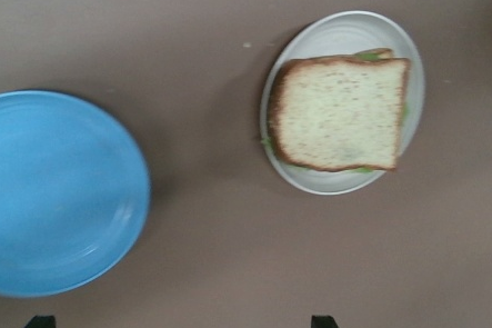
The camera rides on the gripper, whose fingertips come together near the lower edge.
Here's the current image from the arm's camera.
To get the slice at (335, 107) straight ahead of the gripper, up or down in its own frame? Up.
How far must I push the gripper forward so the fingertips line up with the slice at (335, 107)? Approximately 27.0 cm.
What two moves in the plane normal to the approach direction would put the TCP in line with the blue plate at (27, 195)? Left 16.2 cm, then up 1.0 cm.
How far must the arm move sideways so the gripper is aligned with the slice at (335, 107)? Right 13.2 cm.
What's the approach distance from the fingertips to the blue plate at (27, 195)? Approximately 23.6 cm.
